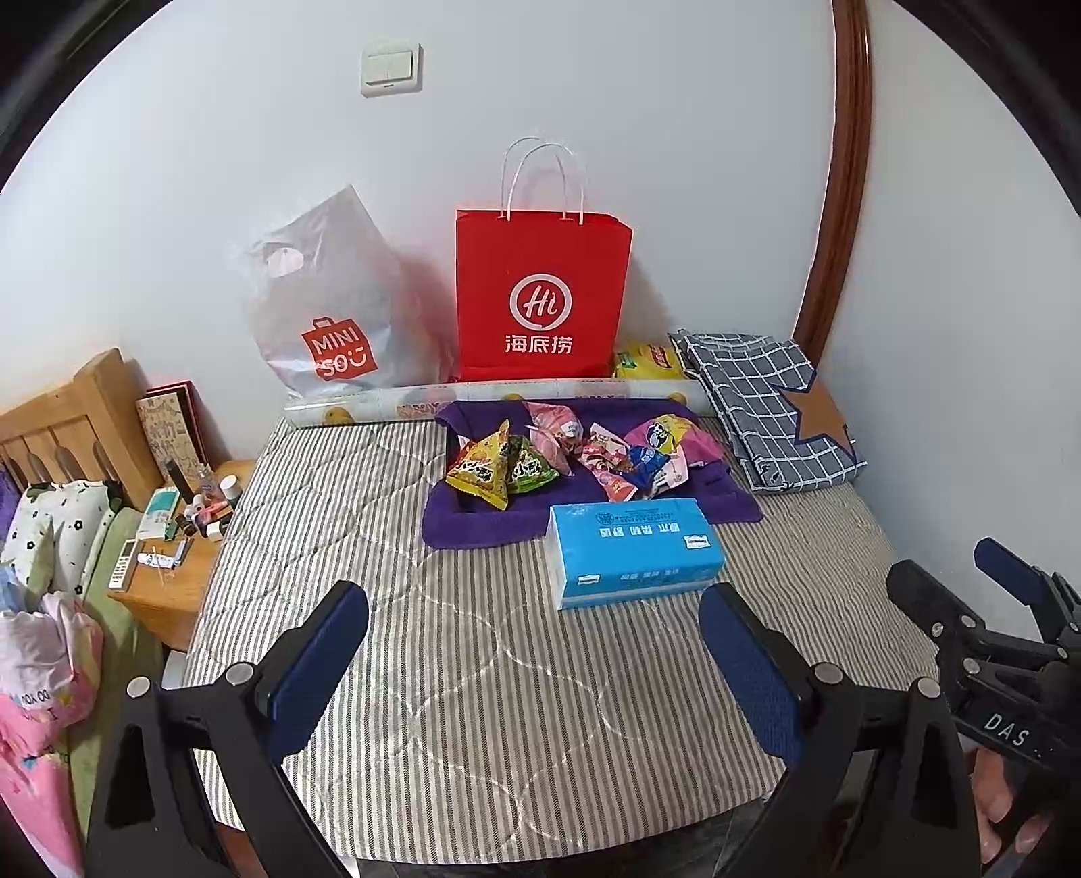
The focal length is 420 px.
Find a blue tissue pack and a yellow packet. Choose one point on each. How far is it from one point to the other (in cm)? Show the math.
Blue tissue pack: pixel (606, 553), depth ~ 34.7 cm
Yellow packet: pixel (478, 473), depth ~ 42.7 cm
Offset across the image ~ 13.6 cm
Depth offset = 42.7 - 34.7 = 8.0 cm
Distance = sqrt(offset across the image**2 + depth offset**2) = sqrt(13.6**2 + 8.0**2) = 15.8 cm
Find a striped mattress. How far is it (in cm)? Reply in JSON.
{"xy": [490, 727], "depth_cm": 28.0}
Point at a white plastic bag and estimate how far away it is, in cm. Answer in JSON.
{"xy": [332, 312], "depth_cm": 45.4}
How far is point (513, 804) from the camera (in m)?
0.233
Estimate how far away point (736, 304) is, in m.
0.681
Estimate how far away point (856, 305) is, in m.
0.572
